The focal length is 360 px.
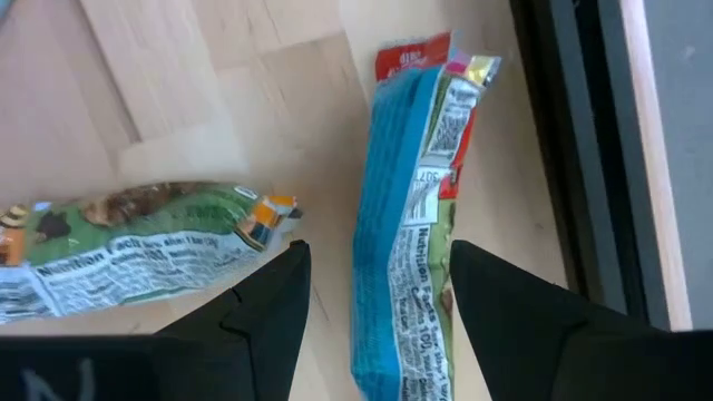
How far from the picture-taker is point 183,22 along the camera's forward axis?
0.113m

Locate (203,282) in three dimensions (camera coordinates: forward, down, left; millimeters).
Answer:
(111, 26, 46)

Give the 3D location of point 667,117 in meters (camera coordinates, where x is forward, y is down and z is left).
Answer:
(0.123, -0.028, -0.107)

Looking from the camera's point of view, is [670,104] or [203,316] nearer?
[203,316]

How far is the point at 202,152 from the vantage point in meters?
0.120

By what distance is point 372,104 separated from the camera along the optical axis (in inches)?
4.67

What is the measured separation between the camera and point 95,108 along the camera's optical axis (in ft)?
0.382

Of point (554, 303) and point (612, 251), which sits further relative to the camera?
point (612, 251)

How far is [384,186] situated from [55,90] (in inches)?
4.32

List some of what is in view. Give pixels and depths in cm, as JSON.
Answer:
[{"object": "blue bar", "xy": [402, 233], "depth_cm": 10.4}]

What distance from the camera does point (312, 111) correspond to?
0.119 meters

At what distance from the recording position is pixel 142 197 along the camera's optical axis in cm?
10.6

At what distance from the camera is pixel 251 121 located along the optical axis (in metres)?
0.119

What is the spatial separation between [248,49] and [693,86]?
149 mm

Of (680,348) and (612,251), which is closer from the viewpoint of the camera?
(680,348)

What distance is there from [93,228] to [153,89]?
47mm

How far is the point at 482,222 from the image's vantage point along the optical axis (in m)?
0.127

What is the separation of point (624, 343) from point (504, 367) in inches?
1.32
